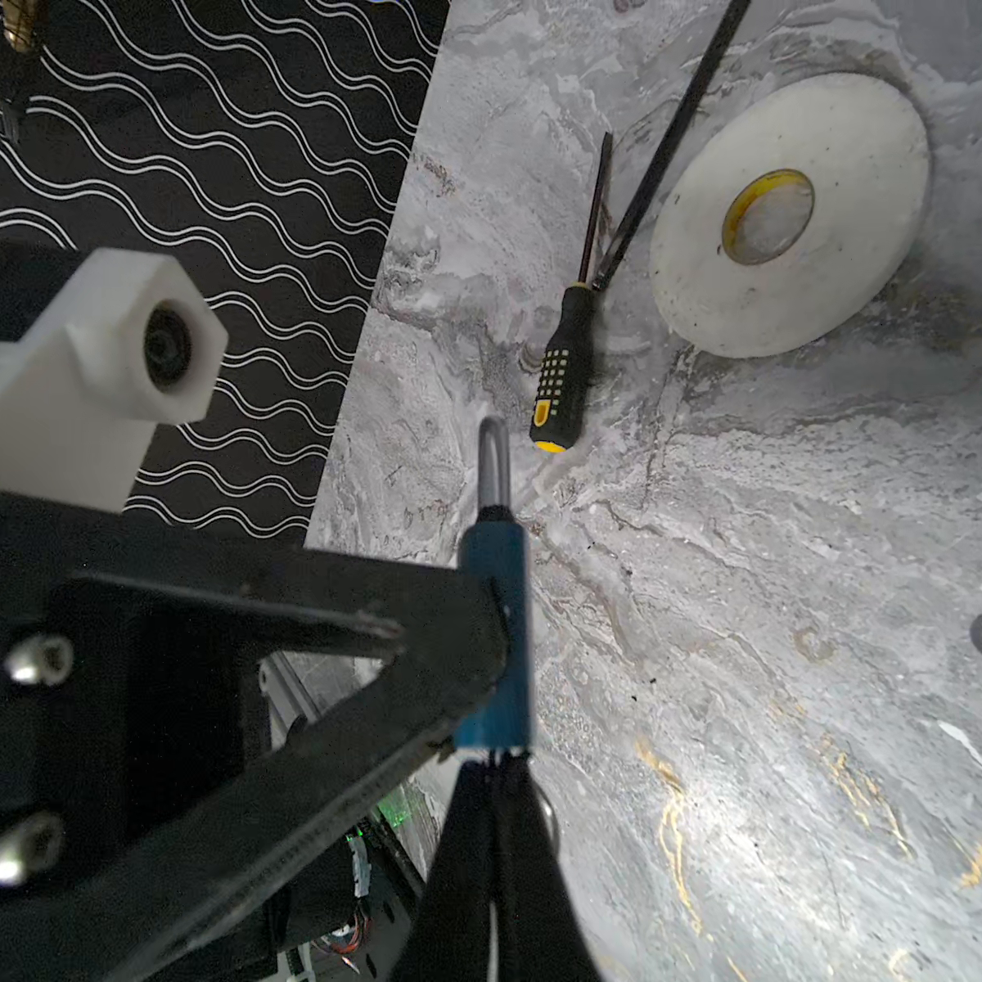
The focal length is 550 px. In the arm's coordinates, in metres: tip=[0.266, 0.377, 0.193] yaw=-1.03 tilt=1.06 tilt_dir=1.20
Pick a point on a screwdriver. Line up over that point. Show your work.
Screwdriver: at (566, 359)
Where the gripper would land: (487, 791)
Error right in the picture ≈ -0.099 m (as if seen from straight overhead; perspective puts the point's pixel right of the landing spot)
Error up in the picture ≈ 0.171 m
Picture right, in the arm's axes = (cos(yaw), sin(yaw)) = (cos(-1.03), sin(-1.03)) = (0.515, -0.857)
Picture up, in the arm's axes = (-sin(yaw), cos(yaw)) = (0.857, 0.515)
Move = error right · picture right + error up · picture up = -0.099 · (0.515, -0.857) + 0.171 · (0.857, 0.515) = (0.096, 0.173) m
Goal = tip + move = (0.266, 0.377) + (0.096, 0.173) = (0.362, 0.550) m
Distance to move = √(0.096² + 0.173²) = 0.198 m
Already lined up (within 0.02 m)? 0.198 ≥ 0.02, so no
